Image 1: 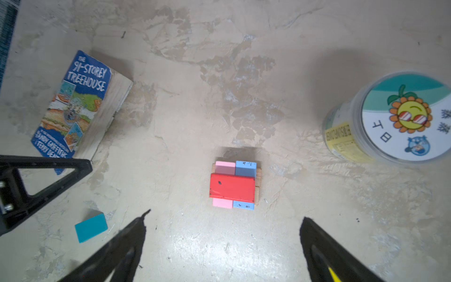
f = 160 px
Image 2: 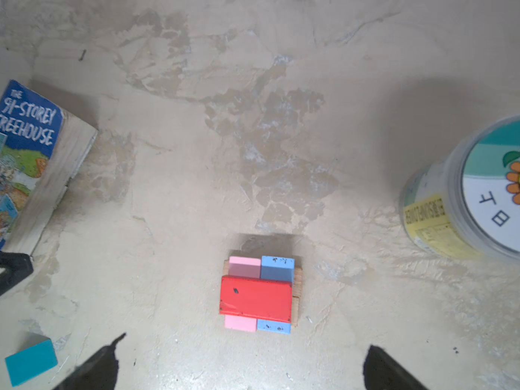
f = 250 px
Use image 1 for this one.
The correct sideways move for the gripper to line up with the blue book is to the left.
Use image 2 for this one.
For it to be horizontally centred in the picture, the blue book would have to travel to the right.
